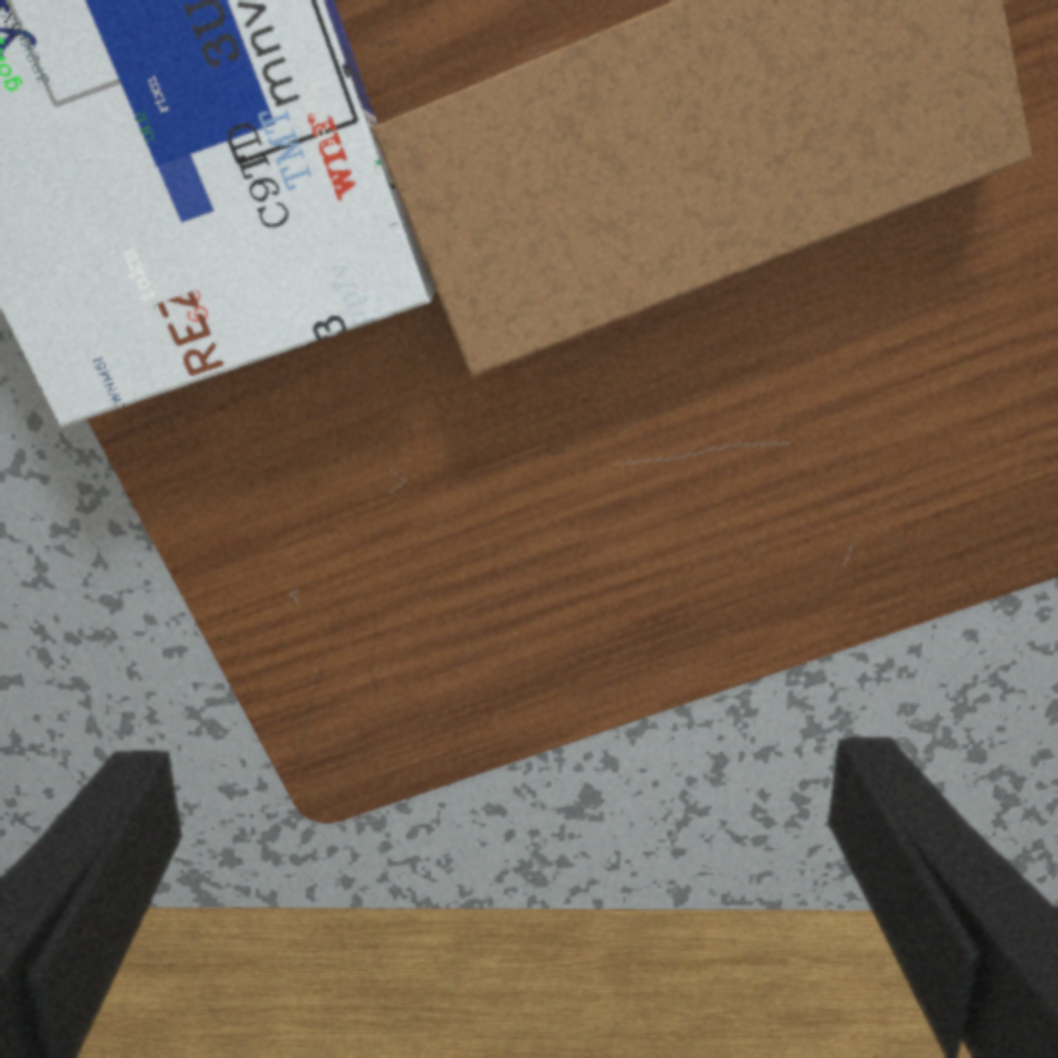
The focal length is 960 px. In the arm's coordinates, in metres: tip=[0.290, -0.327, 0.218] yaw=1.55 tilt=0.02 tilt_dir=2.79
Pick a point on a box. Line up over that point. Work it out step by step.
Box: at (692, 153)
Going straight down, the gripper lands at: (499, 463)
Error right in the image ≈ 0.045 m
Error up in the image ≈ 0.079 m
Image right, in the arm's axes = (cos(yaw), sin(yaw)) = (cos(1.55), sin(1.55)) = (0.021, 1.000)
Image up, in the arm's axes = (-sin(yaw), cos(yaw)) = (-1.000, 0.021)
Move = error right × image right + error up × image up = 0.045 × (0.021, 1.000) + 0.079 × (-1.000, 0.021) = (-0.078, 0.047) m
New position = tip + move = (0.290, -0.327) + (-0.078, 0.047) = (0.212, -0.280) m
Length of the move = √((-0.078)² + 0.047²) = 0.091 m
Lined up before the move (within 0.02 m)? 0.091 ≥ 0.02, so no
